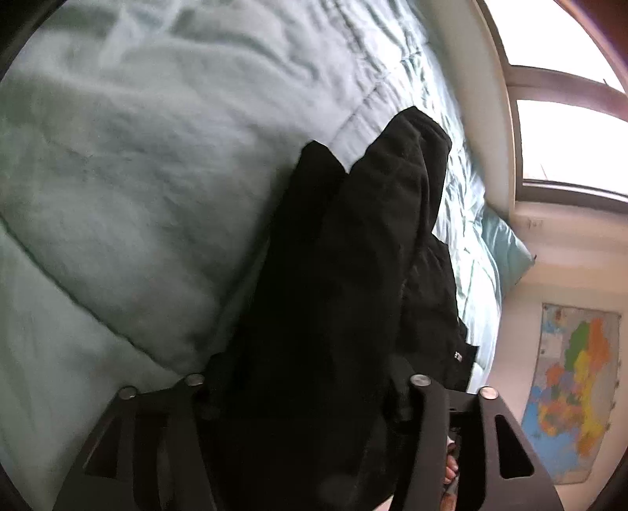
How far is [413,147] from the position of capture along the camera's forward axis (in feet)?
0.396

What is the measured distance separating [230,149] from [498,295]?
1151 millimetres

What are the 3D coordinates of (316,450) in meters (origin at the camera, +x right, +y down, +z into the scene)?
(0.002, 0.057, 0.060)

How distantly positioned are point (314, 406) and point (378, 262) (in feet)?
0.194

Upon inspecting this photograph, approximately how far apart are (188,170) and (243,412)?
0.333ft

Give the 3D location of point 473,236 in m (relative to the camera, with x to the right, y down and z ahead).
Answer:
(0.631, -0.118, 0.780)

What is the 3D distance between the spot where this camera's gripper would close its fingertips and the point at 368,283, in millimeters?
53

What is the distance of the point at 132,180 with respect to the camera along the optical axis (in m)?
0.075

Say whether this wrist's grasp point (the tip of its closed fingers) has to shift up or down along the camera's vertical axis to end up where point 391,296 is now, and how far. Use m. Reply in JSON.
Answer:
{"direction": "up", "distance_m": 0.023}

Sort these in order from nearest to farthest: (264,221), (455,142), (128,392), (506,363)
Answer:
1. (128,392)
2. (264,221)
3. (455,142)
4. (506,363)

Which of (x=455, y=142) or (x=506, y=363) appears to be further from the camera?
(x=506, y=363)

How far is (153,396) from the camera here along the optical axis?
0.061m

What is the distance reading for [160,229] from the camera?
86mm

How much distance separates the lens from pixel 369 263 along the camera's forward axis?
0.306ft

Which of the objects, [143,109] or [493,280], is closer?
[143,109]

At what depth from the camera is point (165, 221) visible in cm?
8.8

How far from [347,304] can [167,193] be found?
87 mm

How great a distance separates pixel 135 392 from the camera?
62 mm

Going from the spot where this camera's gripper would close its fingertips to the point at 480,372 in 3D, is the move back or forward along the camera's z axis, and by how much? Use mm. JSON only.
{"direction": "forward", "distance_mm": 567}

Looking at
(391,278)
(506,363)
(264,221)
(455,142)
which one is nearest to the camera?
(391,278)

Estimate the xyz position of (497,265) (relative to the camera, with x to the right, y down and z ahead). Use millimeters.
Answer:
(845, -10, 861)

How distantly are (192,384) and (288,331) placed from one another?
0.040 m

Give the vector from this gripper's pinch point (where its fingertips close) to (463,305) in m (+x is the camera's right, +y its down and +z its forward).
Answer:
(0.486, 0.087, 0.526)

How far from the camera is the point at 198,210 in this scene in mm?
99

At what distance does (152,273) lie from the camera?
8.4 cm

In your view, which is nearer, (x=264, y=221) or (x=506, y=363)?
(x=264, y=221)

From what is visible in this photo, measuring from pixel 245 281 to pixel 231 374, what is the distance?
0.170ft
